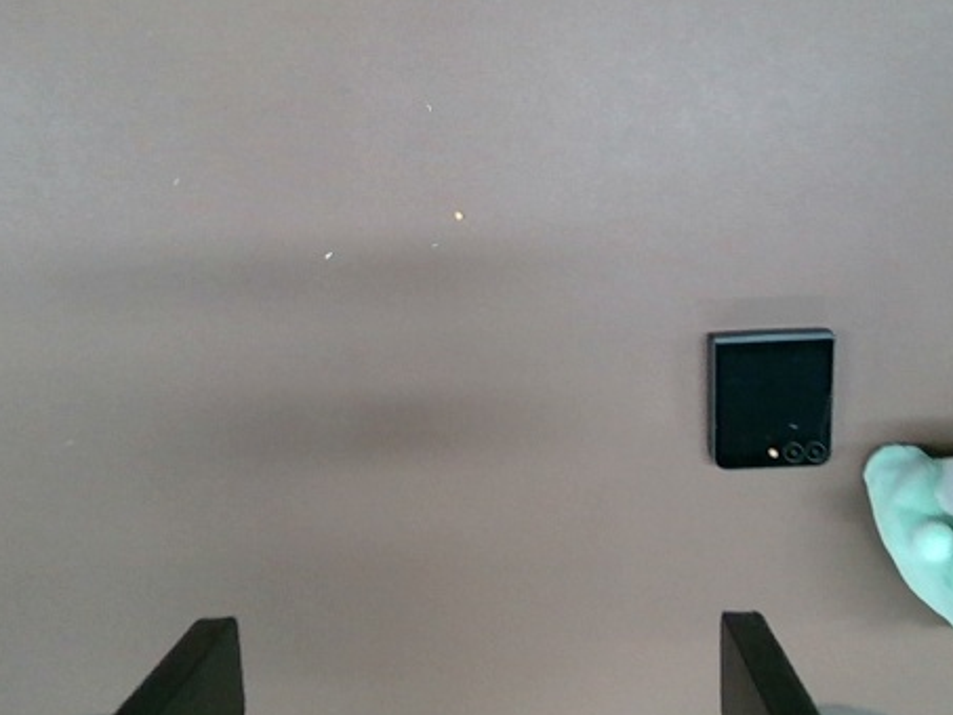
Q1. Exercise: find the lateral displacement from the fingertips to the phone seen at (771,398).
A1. right by 15.5 centimetres

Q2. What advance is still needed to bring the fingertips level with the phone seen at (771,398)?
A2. 32.3 centimetres

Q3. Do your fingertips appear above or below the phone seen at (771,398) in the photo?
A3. below

